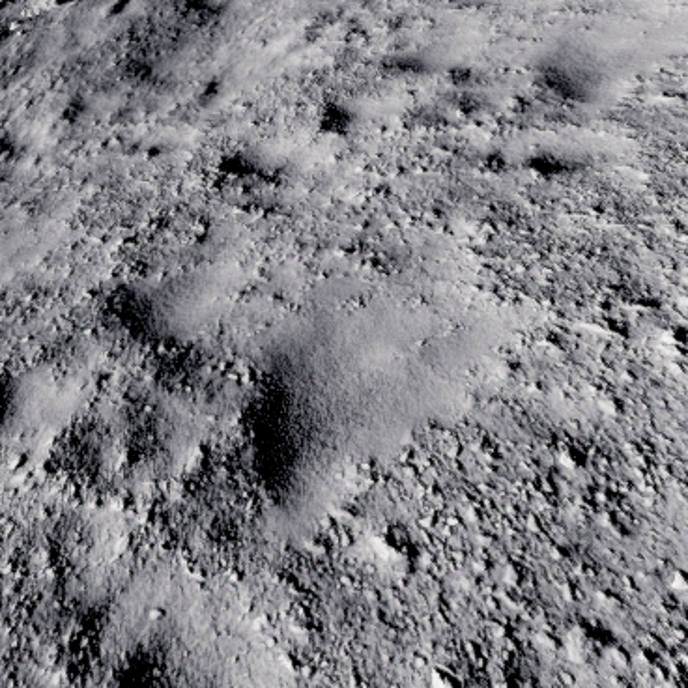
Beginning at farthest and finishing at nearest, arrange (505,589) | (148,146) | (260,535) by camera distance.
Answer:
1. (148,146)
2. (260,535)
3. (505,589)

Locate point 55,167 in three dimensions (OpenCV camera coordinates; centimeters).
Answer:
(-340, -202, 708)

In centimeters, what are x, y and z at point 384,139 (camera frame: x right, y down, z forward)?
(32, -171, 552)

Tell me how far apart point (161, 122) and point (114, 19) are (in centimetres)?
439

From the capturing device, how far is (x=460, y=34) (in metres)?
6.95

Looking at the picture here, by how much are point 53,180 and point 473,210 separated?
4.90m

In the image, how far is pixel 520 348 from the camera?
10.4 feet

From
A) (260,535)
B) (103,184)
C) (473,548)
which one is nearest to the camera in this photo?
(473,548)

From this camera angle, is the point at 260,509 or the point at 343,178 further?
the point at 343,178

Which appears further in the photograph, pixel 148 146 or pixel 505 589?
pixel 148 146

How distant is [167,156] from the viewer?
6.47 m

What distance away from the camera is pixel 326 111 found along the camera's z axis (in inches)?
247

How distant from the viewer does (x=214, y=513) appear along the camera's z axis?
2.63 metres

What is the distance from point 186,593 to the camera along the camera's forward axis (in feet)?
7.59

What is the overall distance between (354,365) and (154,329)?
58.8 inches

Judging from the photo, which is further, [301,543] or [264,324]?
[264,324]

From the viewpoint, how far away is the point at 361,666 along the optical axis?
1977mm

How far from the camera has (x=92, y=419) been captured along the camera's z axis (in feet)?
10.9

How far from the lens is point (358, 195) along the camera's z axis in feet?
16.0

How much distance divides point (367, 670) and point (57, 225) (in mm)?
5232

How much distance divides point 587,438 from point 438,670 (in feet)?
3.98

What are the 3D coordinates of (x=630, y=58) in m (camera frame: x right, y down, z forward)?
(2.29, -2.25, 5.49)

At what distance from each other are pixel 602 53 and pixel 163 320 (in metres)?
4.41
